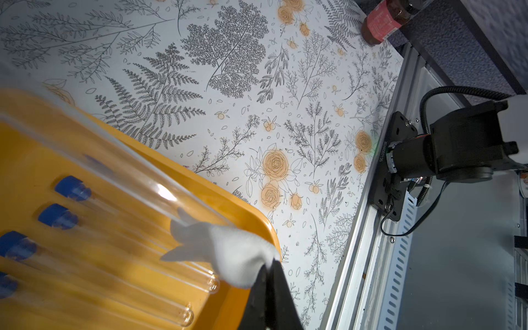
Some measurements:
Operator: Determine the vertical component, in the gripper camera image, of the yellow tray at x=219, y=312's offset from the gripper's pointing line. Answer in a sentence.
Robot: In the tool frame, the up-or-down offset from the tool line to the yellow tray is 5.0 inches down.
Operator: Relative to the gripper, where exactly is the test tube at x=140, y=296: left/right, above/below, ahead/behind? Answer in a sentence.
Robot: The displacement from the fingertips to the test tube at x=140, y=296 in the end-effector frame is 4.6 inches to the left, 3.5 inches down and 1.5 inches forward.
Operator: Left/right offset of the yellow tray with respect to the end effector? Answer in a sentence.
Robot: The lateral offset of the yellow tray from the gripper fingertips is 1.9 inches to the left.
Operator: Depth of the yellow tray from the viewer? Answer in a sentence.
Robot: The camera is separated from the yellow tray by 7.5 inches.
